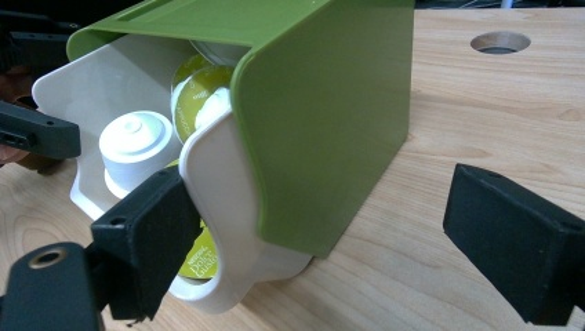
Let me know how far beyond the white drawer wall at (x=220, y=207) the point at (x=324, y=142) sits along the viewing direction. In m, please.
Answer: 0.048
